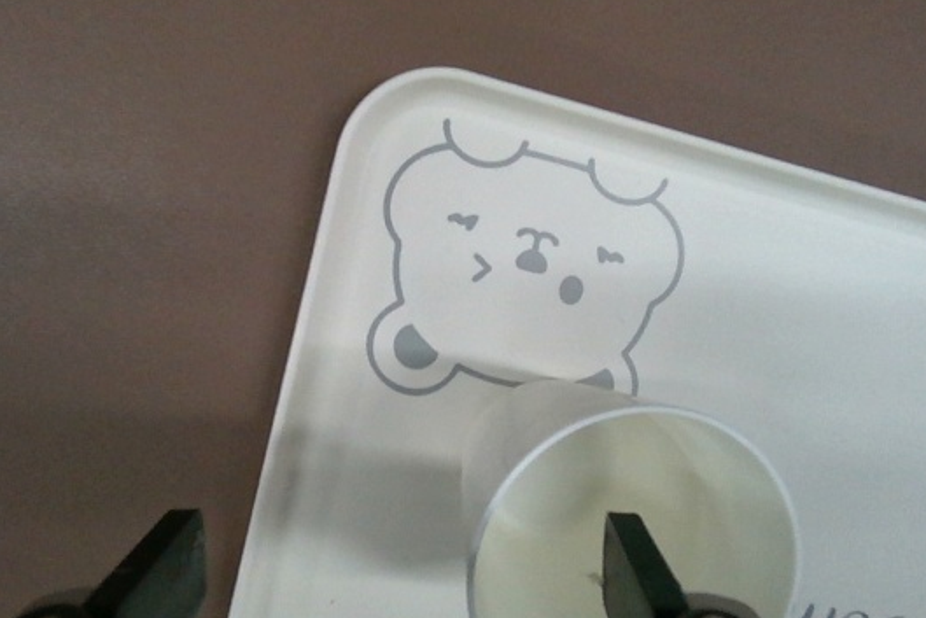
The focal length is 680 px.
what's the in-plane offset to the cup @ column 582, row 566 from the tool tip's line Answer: Right: 2in, down: 1in.
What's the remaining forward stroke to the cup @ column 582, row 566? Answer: About 2in.
